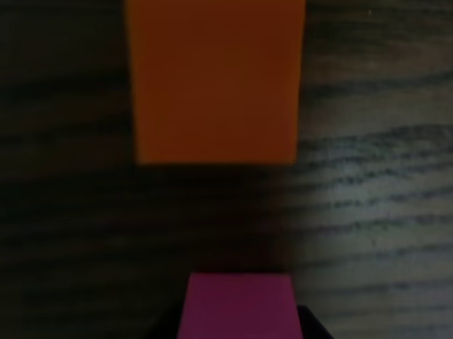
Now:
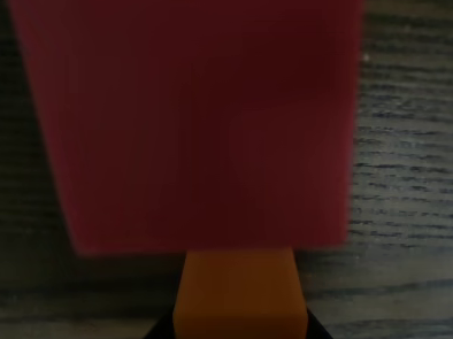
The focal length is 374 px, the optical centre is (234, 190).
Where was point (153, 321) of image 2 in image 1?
on the gripper
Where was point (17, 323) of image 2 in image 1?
out of view
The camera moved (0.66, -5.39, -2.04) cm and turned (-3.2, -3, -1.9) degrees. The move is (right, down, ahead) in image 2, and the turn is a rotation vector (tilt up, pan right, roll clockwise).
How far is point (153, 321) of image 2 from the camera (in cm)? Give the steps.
Same point in image 1: it moves with the camera, so can't triangulate
Estimated depth ≈ 8.6 cm
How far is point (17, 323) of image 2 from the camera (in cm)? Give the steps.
Same point in image 1: out of view, so can't triangulate
Estimated depth ≈ 10.6 cm
